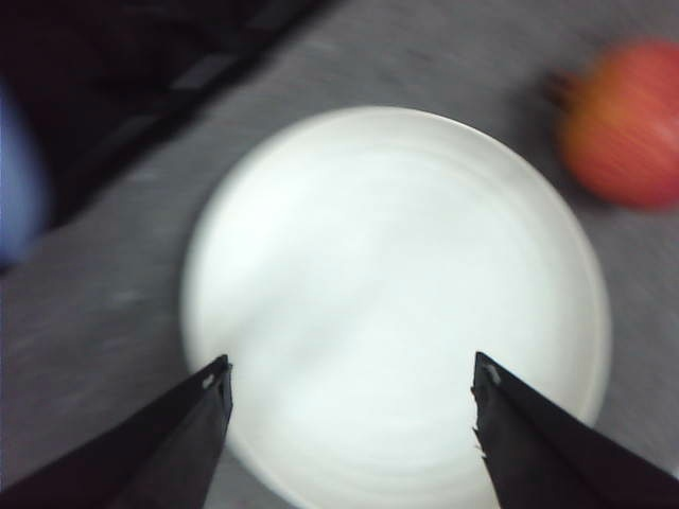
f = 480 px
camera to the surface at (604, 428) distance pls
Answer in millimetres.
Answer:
Looks like 263 mm.
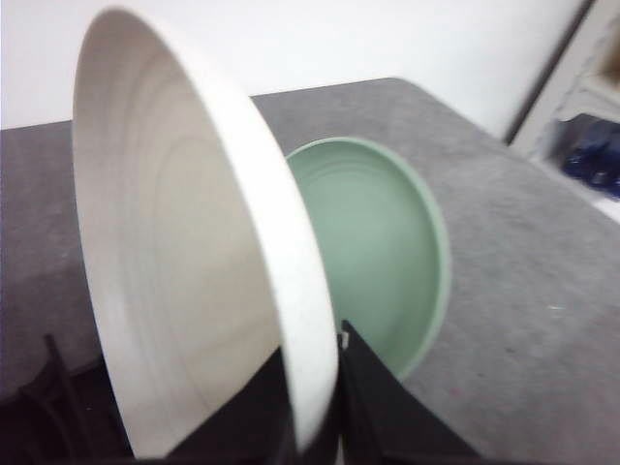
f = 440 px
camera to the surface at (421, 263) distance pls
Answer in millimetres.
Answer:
Looks like 315 mm.
